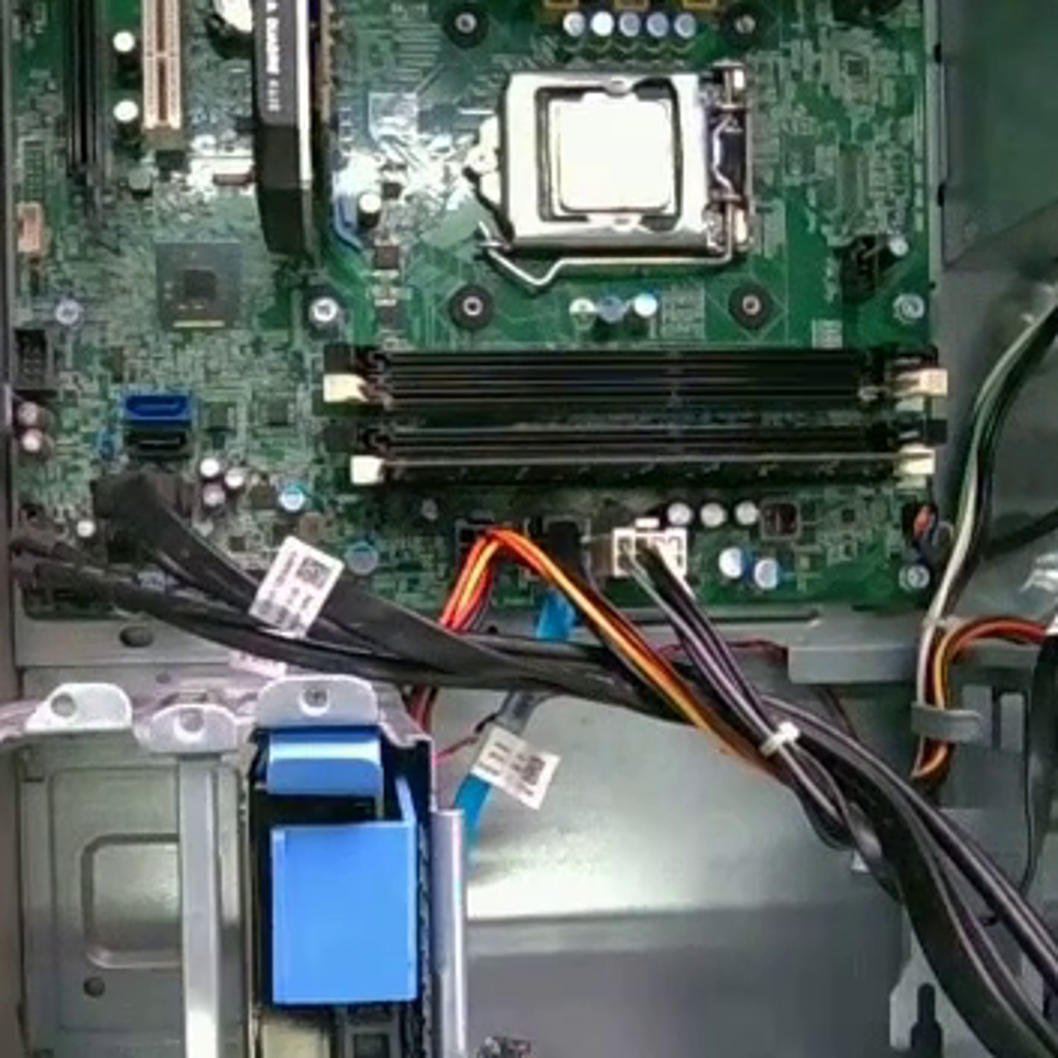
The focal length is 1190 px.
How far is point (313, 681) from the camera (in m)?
0.171
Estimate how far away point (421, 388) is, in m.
0.302
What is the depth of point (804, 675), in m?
0.324
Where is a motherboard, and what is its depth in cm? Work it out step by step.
Pixel: (436, 235)
Edges: (16, 266), (927, 266)
Apparent span = 927 - 16 = 911 px
True span ≈ 24.2 cm
Distance from the camera = focal length × true span / apparent span = 1190 × 24.2 / 911 = 31.6 cm
